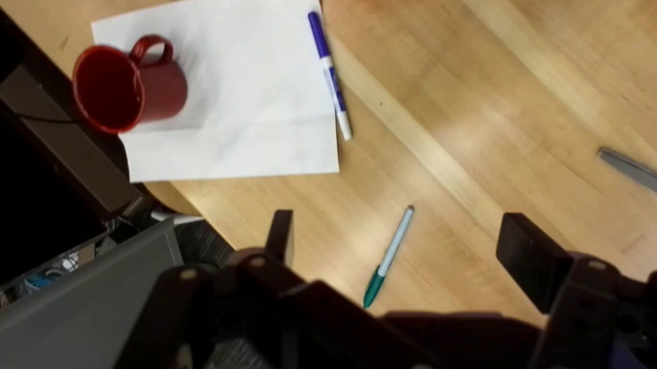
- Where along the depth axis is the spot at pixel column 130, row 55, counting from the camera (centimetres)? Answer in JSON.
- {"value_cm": 37.4}
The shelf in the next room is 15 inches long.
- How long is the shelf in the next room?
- The shelf in the next room is 15 inches long.
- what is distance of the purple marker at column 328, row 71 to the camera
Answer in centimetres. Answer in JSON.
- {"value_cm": 38.9}
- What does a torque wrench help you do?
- It helps you tighten a bolt or nut to a specific torque.
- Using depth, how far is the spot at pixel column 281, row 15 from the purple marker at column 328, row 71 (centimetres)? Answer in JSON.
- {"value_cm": 7.7}
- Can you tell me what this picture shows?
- A dark gripper is held above a wooden table with a red mug on white paper, a few markers or pens, and a grey object at the right edge.
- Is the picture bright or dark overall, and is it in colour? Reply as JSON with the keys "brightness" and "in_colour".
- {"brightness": "bright", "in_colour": true}
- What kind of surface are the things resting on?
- A light wooden tabletop
